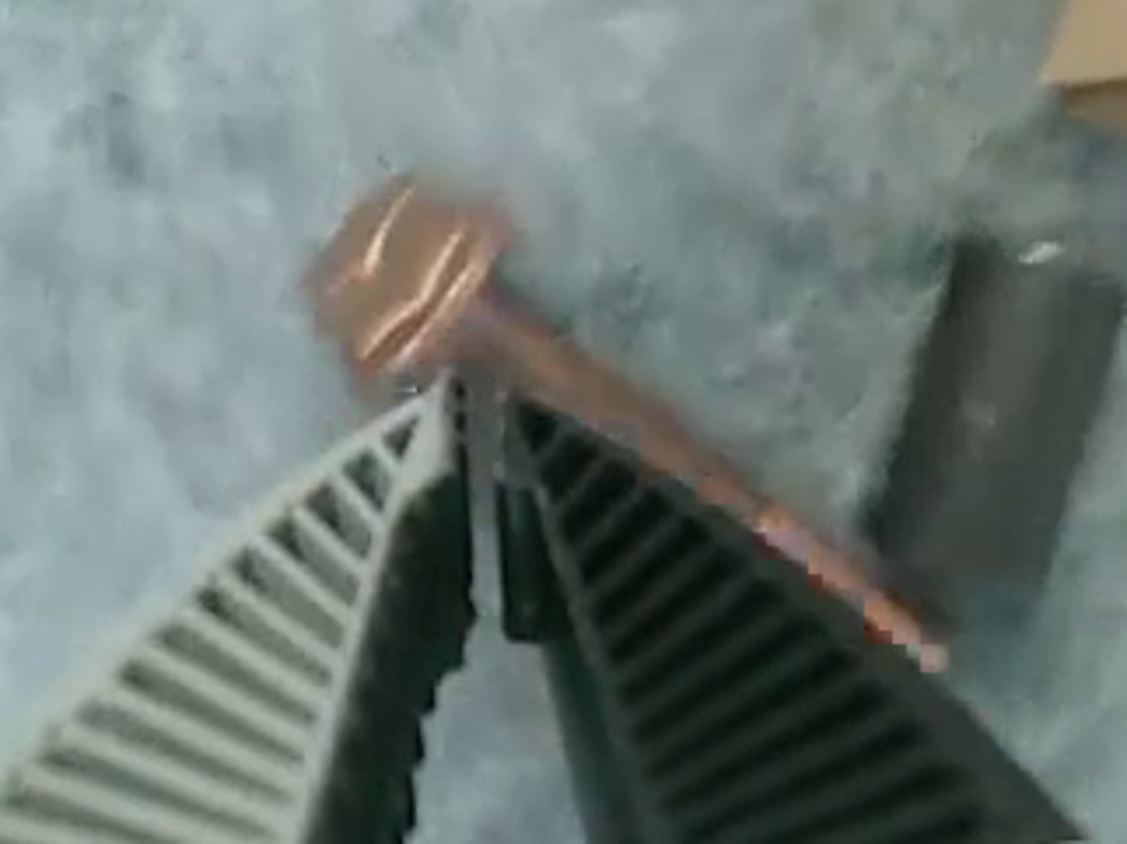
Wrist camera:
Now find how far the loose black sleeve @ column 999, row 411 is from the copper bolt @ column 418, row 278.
around 5.8 centimetres
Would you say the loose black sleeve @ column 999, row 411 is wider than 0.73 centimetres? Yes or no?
yes
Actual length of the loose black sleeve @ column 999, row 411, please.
around 3.9 centimetres
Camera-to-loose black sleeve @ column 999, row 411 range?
around 15.2 centimetres
